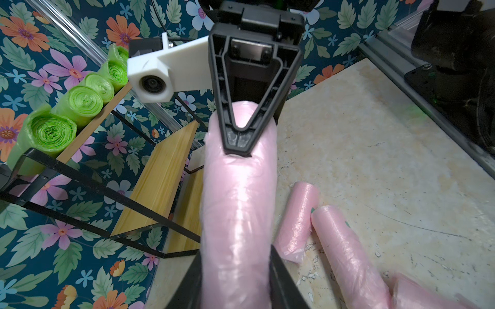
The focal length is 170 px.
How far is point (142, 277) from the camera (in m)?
0.51
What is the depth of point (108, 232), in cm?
41.5
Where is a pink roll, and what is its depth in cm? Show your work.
Position in the image: (239, 180)
Endpoints: (201, 210), (273, 214)
Size in pixels = sqrt((273 - 201)**2 + (214 - 210)**2) = 72 px
Actual size ~ 3.8 cm
Distance = focal length * actual size / size in pixels = 170 * 3.8 / 72 = 9.0 cm
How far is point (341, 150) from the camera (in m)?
0.40
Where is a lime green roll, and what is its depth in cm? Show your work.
Position in the image: (80, 105)
Endpoints: (69, 118), (92, 89)
Size in pixels = sqrt((92 - 69)**2 + (118 - 89)**2) = 37 px
Actual size ~ 5.5 cm
Distance = focal length * actual size / size in pixels = 170 * 5.5 / 37 = 25.3 cm
